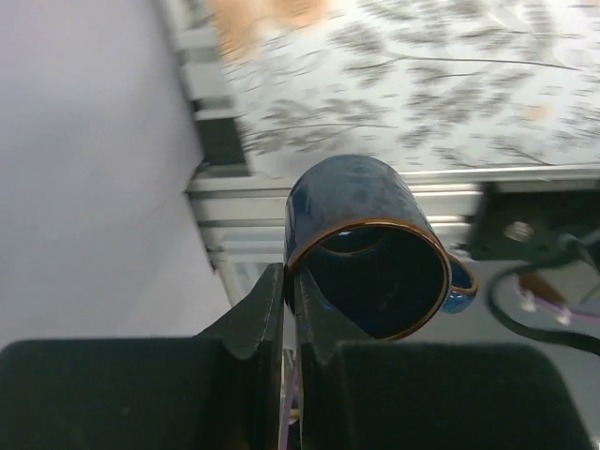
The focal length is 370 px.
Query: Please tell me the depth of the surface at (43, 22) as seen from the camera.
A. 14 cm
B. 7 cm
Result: A
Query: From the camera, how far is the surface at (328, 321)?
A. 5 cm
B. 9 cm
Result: B
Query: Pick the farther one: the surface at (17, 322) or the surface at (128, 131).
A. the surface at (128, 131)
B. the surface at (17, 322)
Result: A
